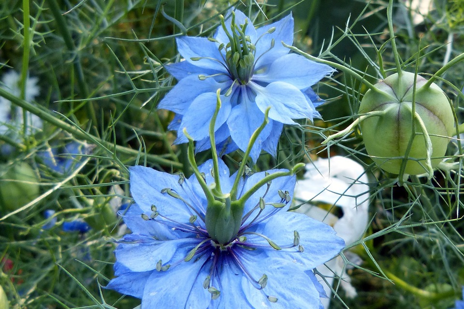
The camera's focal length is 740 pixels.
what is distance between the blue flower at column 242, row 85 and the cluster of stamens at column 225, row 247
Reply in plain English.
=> Straight-line distance, the blue flower at column 242, row 85 to the cluster of stamens at column 225, row 247: 1.6 inches.
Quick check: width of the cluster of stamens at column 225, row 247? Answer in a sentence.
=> The cluster of stamens at column 225, row 247 is roughly 1.3 inches across.
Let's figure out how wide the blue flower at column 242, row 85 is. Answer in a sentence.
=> The estimated width of the blue flower at column 242, row 85 is 1.5 inches.
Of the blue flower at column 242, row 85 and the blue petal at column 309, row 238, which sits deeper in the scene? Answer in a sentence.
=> Of the blue flower at column 242, row 85 and the blue petal at column 309, row 238, the more remote from the camera is the blue flower.
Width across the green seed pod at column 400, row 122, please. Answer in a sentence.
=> Measured across, the green seed pod at column 400, row 122 comes to 0.8 inches.
